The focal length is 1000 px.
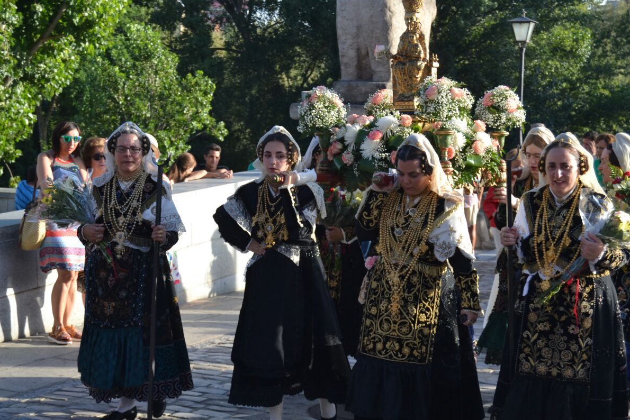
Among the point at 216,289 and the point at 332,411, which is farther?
the point at 216,289

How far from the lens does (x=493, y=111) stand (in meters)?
7.40

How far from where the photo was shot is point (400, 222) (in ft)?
18.6

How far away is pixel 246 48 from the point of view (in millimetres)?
33298

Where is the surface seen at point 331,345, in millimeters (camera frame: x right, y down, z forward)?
(98, 822, 6053)

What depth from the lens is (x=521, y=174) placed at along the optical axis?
7194mm

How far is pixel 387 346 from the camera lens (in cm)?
559

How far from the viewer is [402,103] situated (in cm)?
791

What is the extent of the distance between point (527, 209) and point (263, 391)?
1.89m

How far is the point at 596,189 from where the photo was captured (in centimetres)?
544

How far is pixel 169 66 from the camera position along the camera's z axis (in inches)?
1093

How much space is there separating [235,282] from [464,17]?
19.9 m

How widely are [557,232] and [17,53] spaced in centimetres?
1506

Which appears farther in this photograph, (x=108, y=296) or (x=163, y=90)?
(x=163, y=90)

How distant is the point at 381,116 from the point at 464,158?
0.66 metres

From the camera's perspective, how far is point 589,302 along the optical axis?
5289 millimetres

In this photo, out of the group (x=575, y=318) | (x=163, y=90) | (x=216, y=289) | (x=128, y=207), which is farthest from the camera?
(x=163, y=90)

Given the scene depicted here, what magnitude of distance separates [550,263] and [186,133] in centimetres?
2334

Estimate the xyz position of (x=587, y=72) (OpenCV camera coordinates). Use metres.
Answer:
(8.49, -4.30, 31.04)

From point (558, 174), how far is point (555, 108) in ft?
79.4

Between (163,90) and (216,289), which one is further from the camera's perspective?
(163,90)

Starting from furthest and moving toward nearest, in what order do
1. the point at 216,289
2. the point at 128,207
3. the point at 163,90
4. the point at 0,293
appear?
the point at 163,90
the point at 216,289
the point at 0,293
the point at 128,207

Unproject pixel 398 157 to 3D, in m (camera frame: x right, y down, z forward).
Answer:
(0.47, -0.29, 5.61)
